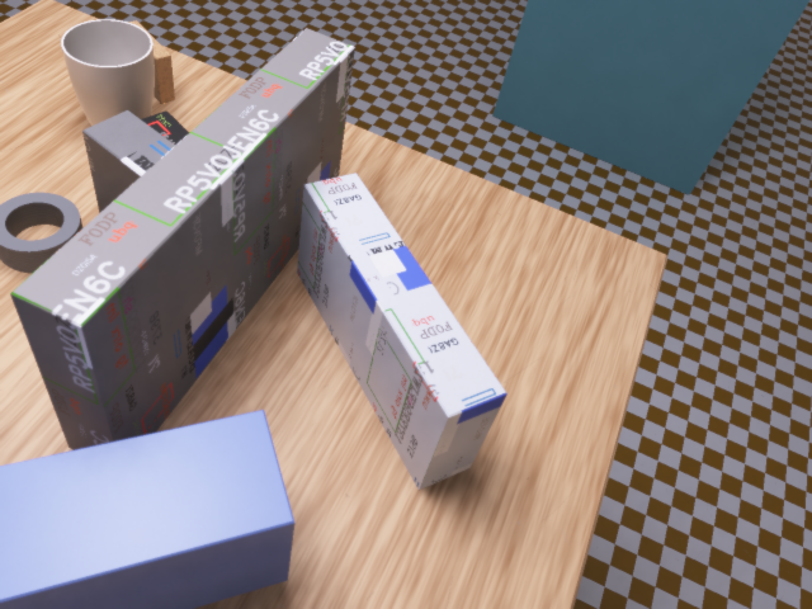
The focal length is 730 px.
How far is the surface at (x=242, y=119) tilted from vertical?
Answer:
about 90°
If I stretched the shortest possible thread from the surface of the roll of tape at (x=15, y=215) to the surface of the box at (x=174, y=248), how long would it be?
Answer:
about 78 millimetres
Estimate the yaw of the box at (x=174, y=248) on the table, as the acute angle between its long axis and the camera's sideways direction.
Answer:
about 67°
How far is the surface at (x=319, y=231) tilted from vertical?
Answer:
about 0°
